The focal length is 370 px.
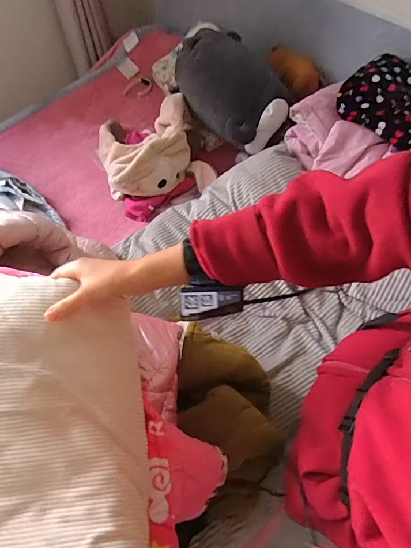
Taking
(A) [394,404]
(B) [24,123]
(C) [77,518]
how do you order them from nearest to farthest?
(A) [394,404] < (C) [77,518] < (B) [24,123]

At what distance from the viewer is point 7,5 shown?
1368mm

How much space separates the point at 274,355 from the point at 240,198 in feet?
1.34

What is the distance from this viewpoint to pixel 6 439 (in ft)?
1.28

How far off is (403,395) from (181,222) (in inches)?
30.38

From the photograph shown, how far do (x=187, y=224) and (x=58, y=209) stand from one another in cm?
45.3

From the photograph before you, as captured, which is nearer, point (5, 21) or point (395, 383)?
point (395, 383)

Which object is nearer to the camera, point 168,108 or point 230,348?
point 230,348

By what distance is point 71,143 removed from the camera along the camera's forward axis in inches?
50.61

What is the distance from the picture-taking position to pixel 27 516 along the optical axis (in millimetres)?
370

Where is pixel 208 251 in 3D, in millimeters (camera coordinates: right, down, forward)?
(3, -22, 378)

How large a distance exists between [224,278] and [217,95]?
2.896ft

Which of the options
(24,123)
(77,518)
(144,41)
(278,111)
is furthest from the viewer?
(144,41)

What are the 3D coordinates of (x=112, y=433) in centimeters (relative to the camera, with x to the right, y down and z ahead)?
(-10.9, 18.7, 41.9)

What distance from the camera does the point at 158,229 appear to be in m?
1.01

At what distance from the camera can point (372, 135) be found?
3.165ft

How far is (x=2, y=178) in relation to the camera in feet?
3.69

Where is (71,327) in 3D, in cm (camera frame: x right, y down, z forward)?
(-15.9, 6.5, 43.5)

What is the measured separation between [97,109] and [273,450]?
121.0cm

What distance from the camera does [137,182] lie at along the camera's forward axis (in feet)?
3.52

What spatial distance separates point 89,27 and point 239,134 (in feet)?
2.77

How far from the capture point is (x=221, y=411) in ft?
2.00

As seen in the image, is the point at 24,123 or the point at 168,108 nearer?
the point at 168,108
